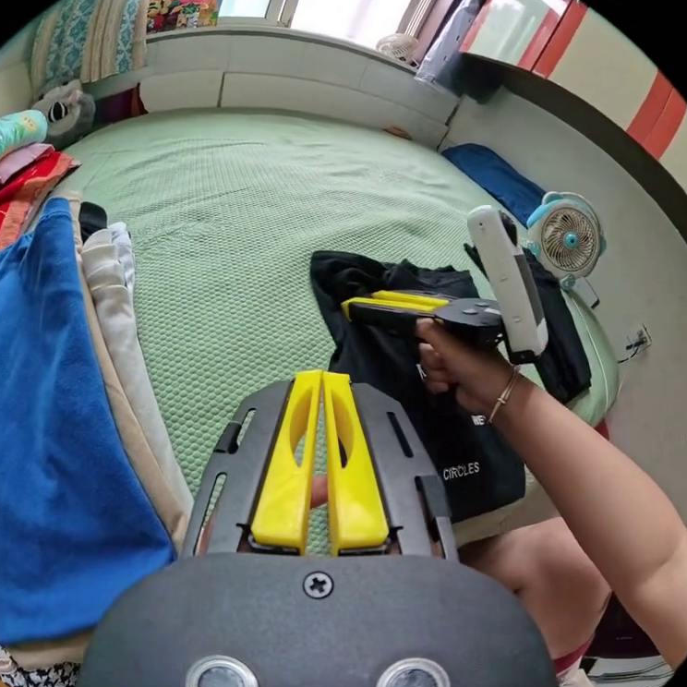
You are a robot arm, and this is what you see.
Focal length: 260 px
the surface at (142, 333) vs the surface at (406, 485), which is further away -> the surface at (142, 333)
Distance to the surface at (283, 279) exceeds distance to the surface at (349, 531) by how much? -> ~232 millimetres
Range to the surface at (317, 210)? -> ~388 millimetres
